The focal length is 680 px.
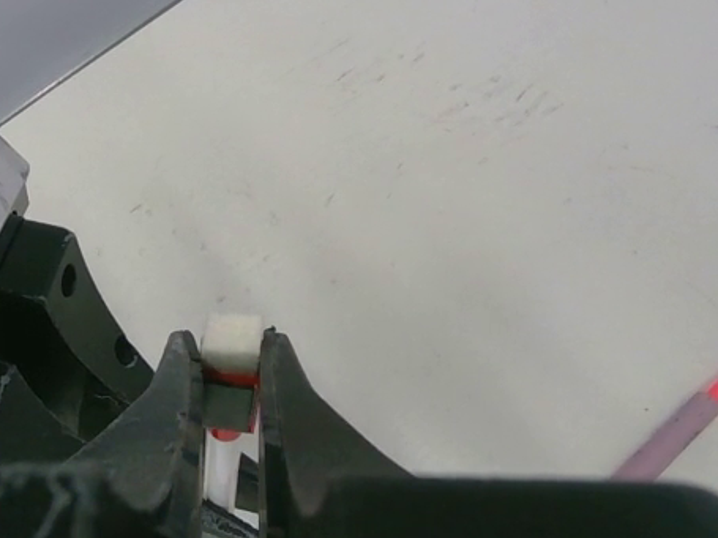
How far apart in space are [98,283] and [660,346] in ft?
0.925

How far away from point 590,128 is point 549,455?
0.167 metres

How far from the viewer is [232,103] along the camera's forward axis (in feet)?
1.378

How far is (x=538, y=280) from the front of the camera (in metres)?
0.332

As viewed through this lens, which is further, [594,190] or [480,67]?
[480,67]

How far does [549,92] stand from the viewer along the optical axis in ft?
1.247

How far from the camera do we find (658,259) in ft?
1.076

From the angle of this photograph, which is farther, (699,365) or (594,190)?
(594,190)

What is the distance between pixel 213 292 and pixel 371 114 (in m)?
0.136

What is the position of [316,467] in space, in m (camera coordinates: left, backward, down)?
(0.005, -0.077, 0.022)

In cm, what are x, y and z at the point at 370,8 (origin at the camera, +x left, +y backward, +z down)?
(-0.5, -43.4, -16.4)

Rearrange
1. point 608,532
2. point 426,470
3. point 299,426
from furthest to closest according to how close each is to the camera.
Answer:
point 426,470
point 299,426
point 608,532

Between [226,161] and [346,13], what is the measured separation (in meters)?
0.127

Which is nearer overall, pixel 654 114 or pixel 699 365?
pixel 699 365

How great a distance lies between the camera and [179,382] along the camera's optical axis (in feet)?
0.350

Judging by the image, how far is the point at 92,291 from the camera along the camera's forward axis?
15.3 centimetres

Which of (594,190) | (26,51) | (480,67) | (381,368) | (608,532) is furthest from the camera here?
(26,51)

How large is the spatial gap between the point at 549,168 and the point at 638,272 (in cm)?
6.7

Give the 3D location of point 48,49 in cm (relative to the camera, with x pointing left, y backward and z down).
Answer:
(26.4, -54.3, -18.7)

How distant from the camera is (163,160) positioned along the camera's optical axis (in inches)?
16.06

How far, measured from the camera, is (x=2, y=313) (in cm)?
13.3

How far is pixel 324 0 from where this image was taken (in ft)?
1.466

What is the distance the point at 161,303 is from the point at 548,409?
0.651ft
